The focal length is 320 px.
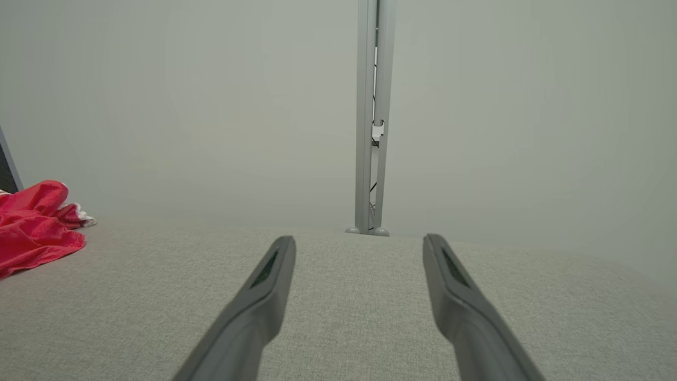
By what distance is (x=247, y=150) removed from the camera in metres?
0.782

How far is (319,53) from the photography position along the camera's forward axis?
0.686 meters

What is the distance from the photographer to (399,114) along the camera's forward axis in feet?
2.300

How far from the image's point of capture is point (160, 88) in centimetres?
77.1

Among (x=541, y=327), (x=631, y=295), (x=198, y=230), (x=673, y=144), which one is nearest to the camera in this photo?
(x=541, y=327)

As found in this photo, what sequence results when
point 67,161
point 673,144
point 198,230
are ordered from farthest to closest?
1. point 67,161
2. point 673,144
3. point 198,230

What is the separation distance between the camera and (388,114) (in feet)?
2.314

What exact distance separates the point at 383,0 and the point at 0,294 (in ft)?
2.387

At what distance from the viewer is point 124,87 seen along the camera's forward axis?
30.84 inches

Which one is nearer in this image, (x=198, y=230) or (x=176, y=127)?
(x=198, y=230)

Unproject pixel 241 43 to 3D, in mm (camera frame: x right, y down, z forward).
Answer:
(-206, -312, 708)

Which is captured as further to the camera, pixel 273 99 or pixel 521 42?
pixel 273 99

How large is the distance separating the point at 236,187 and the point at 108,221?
1.034ft

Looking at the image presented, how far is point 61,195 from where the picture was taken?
0.475 metres

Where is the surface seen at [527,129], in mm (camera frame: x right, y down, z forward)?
(397, -129, 656)

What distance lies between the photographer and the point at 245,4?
0.683 m

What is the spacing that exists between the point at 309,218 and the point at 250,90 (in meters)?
0.329

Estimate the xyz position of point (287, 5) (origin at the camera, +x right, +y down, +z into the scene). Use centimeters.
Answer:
(-10.2, -37.2, 67.0)

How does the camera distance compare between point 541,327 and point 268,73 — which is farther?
point 268,73

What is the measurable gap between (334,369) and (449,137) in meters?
0.579

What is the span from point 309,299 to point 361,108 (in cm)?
49.3

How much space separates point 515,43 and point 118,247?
76.0cm

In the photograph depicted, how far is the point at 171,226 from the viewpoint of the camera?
20.19 inches
